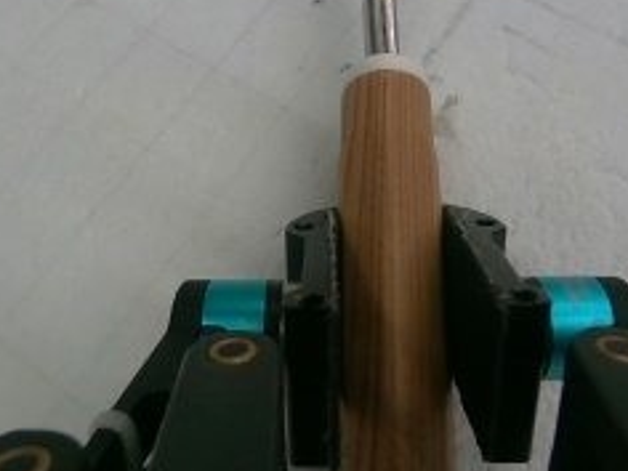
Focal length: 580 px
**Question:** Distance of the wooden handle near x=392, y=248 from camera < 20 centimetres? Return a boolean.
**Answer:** true

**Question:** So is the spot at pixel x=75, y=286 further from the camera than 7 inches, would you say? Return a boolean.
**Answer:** false

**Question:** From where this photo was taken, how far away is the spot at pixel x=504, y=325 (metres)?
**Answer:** The spot at pixel x=504, y=325 sits about 0.068 metres away.

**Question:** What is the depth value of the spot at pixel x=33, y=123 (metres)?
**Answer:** 0.124 metres or so.

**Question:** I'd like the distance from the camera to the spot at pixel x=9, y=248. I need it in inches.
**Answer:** I'd say 4.5 inches.

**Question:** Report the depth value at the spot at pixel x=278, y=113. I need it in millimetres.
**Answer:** The depth is 123 millimetres.

